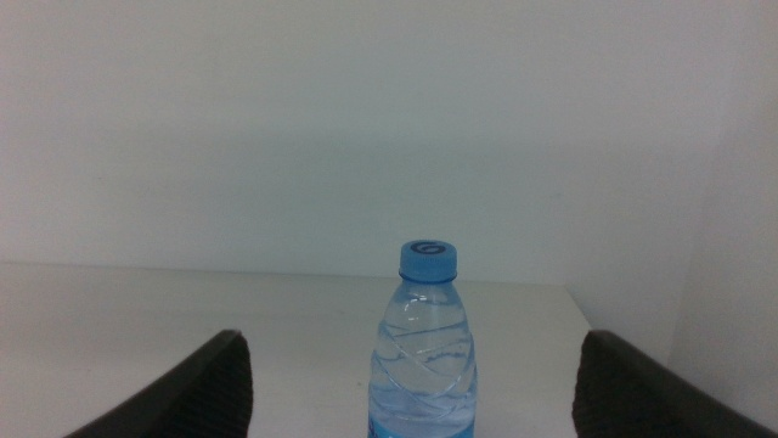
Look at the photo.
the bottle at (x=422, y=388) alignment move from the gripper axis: right: 1.3 centimeters / down: 11.5 centimeters
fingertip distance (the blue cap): 18.0 centimeters
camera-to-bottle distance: 29.7 centimeters
